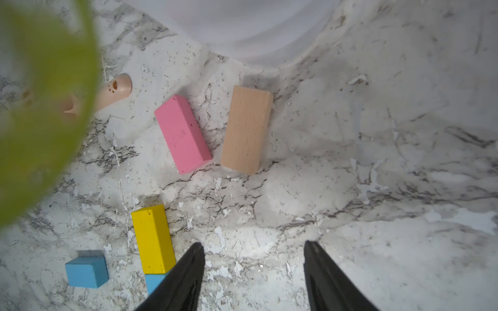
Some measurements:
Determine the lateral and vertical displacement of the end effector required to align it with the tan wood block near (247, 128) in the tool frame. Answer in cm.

Move the gripper 0.3 centimetres to the left and 4.5 centimetres up.

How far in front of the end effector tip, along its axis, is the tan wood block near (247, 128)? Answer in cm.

About 6.4 centimetres along the axis.

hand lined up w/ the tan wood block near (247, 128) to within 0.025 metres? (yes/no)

No

